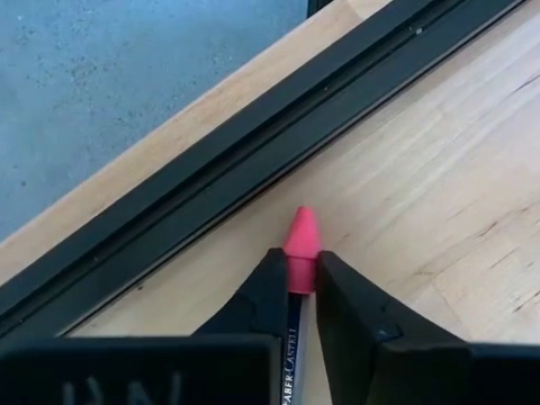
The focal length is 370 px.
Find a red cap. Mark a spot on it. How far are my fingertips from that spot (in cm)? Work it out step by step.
Where the fingertips would meet: pixel (305, 270), depth: about 11.0 cm
Red cap: pixel (303, 246), depth: about 10.4 cm
Forward = object depth - fingertip depth = 10.4 - 11.0 = -0.6 cm
Right of the fingertips: about -0.1 cm
Down from the fingertips: about -0.8 cm
Straight-line distance = sqrt(forward^2 + right^2 + down^2) = sqrt((-0.6)^2 + (-0.1)^2 + (-0.8)^2) = 1.0 cm
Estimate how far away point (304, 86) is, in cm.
10.0
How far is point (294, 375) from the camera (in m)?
0.104
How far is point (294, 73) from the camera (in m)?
0.100
